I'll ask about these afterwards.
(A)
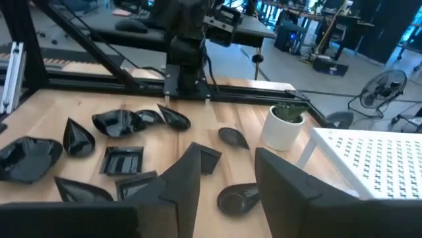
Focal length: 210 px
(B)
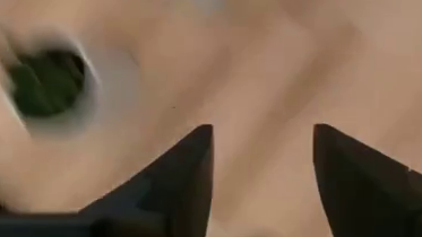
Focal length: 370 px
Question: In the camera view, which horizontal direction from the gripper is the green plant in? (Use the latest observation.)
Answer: left

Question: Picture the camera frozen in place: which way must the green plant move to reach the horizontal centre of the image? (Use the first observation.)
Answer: left

